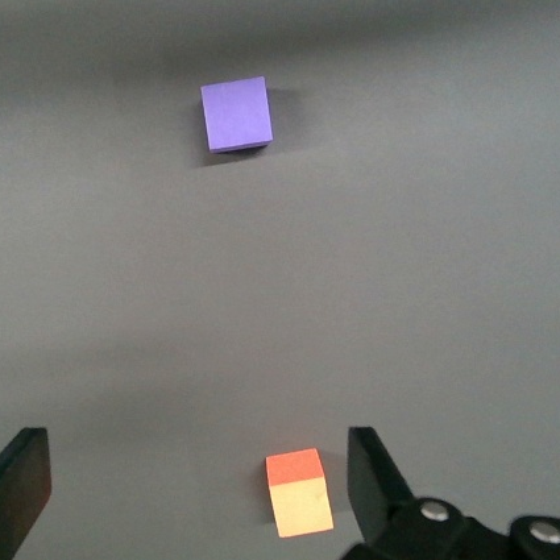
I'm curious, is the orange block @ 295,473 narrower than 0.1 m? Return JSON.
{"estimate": true}
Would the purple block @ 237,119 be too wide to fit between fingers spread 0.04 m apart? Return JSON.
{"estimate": true}
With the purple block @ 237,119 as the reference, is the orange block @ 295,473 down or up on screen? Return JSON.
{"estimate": "down"}
